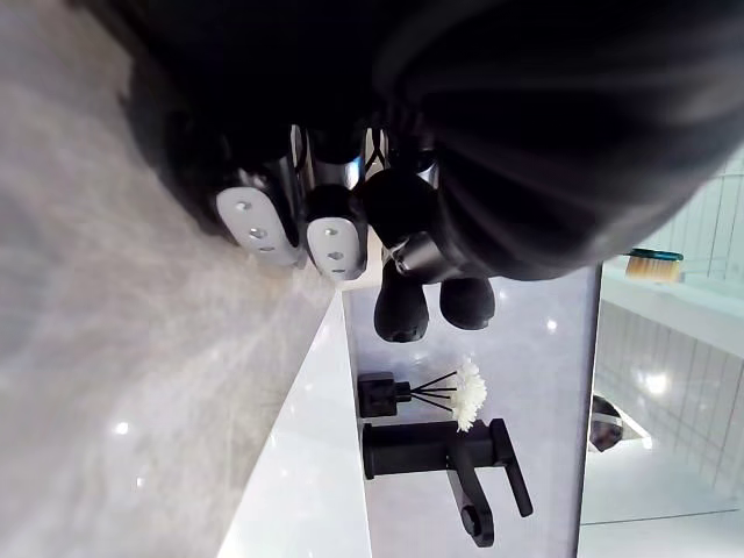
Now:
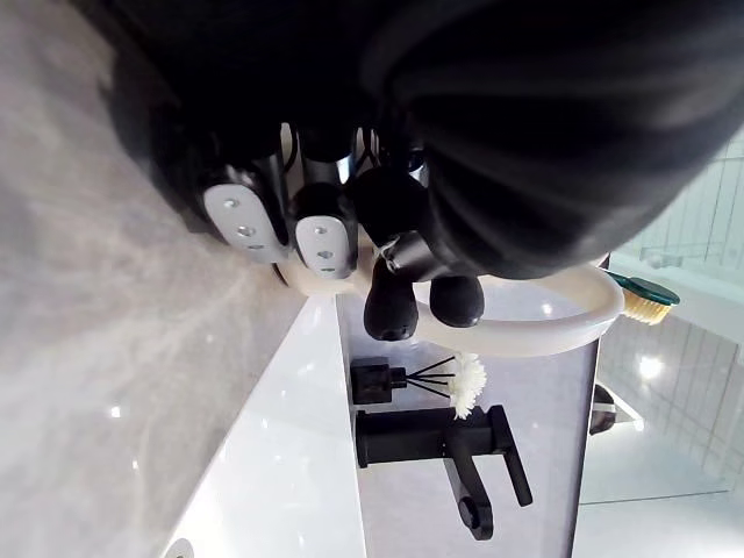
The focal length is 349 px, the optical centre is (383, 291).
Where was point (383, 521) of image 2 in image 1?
[388, 532]
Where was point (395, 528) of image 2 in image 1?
[401, 539]
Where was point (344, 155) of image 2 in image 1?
moved
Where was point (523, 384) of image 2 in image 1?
[523, 398]
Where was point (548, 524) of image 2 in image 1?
[551, 538]
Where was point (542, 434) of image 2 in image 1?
[542, 447]
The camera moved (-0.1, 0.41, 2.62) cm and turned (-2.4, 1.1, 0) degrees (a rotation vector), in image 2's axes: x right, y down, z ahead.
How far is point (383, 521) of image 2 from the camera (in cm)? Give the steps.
In image 1: (388, 532)
Lens distortion: small
Without the rotation = (388, 532) rotated by (2.4, -1.1, 0) degrees = (381, 511)
Disparity in y = 511 - 521 = -10 px
Pixels from centre = 511 - 291 = 220 px
Depth = (focal length * move down - pixels from centre * move ahead) / disparity = (349 * 0.41 - 220 * 2.62) / (-10) = (143.09 - 576.4) / (-10) = -433.31 / (-10) = 43.3 cm
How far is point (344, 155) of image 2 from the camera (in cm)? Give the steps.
In image 1: it moved, so can't triangulate
Estimated depth ~ 8.7 cm
